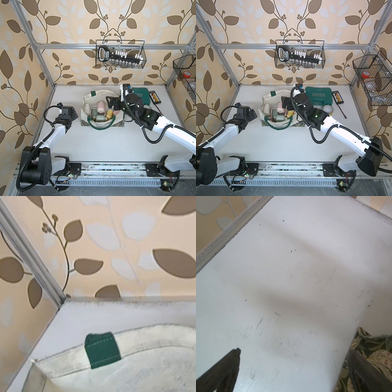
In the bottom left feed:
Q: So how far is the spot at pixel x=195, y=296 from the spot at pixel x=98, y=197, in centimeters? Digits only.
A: 30.1
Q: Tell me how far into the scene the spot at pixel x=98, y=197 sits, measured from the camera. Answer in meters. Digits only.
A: 0.545
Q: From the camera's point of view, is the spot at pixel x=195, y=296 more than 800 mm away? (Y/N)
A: N
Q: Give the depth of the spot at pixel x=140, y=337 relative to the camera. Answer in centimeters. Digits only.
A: 28.2
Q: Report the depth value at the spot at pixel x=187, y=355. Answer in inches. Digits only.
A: 10.7
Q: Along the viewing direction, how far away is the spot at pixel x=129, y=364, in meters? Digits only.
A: 0.298
